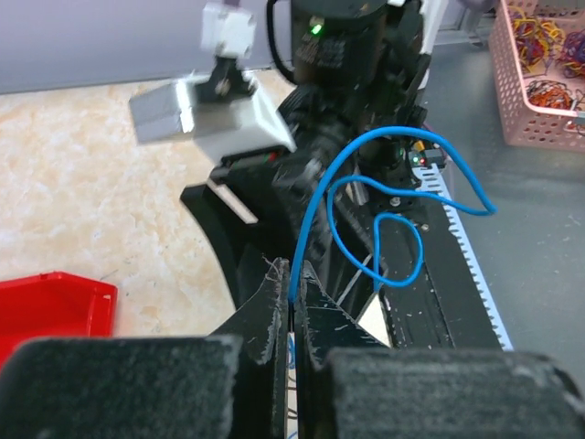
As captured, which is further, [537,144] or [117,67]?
[117,67]

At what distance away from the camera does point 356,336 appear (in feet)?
0.26

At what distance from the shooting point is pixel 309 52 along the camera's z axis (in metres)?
0.23

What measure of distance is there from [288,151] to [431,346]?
33.4 centimetres

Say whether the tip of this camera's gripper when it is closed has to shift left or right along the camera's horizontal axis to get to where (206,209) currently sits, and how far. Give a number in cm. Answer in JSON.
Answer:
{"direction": "left", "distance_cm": 5.1}

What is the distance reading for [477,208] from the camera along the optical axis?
544mm

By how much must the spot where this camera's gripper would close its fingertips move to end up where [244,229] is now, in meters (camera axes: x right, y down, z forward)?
(-0.030, -0.013, 0.097)

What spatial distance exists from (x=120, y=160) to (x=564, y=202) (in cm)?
64.8

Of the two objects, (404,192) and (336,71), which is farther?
(404,192)

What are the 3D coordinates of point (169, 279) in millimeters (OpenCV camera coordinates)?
(-154, 75, 495)

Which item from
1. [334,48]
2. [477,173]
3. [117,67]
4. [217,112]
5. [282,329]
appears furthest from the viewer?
[117,67]

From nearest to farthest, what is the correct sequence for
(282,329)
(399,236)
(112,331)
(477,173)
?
(282,329) < (112,331) < (399,236) < (477,173)

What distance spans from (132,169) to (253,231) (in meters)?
0.41

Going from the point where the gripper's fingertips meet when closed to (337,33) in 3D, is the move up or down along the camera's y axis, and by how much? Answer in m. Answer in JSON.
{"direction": "up", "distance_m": 0.119}

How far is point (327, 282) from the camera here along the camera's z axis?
0.22 m

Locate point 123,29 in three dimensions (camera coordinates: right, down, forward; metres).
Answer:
(-0.297, -0.334, 0.690)

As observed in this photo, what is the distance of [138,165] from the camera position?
23.43 inches

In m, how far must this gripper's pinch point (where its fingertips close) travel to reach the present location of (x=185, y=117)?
0.09

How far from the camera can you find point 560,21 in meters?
0.68

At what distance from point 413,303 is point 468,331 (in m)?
0.07

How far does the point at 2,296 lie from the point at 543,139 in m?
0.72

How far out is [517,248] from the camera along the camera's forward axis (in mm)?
509

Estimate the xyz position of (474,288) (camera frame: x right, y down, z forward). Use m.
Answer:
(0.222, 0.084, 0.478)

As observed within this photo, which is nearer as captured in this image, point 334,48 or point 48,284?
point 334,48

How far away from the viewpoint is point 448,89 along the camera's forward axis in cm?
67.4

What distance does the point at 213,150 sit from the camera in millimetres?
220

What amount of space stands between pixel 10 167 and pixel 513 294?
72.7 cm
